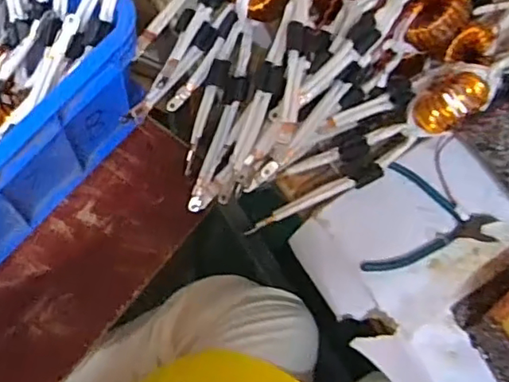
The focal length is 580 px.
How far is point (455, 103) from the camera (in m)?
0.580
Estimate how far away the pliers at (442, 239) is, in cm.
60.8
